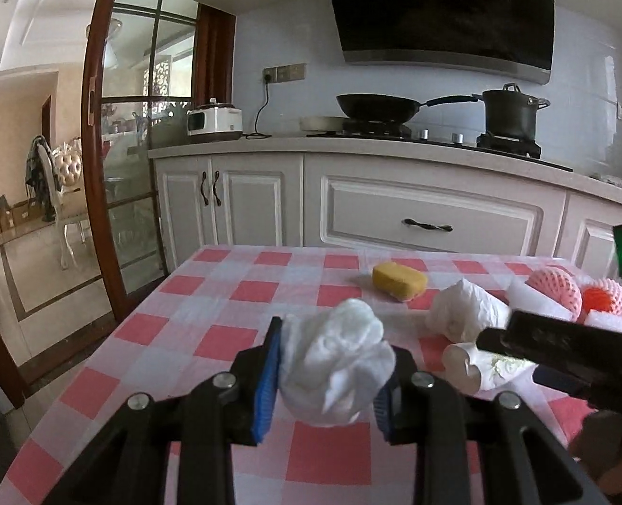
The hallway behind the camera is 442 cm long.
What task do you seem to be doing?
I seem to be picking up or moving a crumpled white tissue-like item over the table.
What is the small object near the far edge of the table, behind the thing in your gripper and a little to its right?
A yellow sponge
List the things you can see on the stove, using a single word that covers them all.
Cookware
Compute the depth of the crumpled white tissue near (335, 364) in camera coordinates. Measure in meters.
About 0.087 m.
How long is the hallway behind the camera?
The hallway behind the camera is 442 cm long.
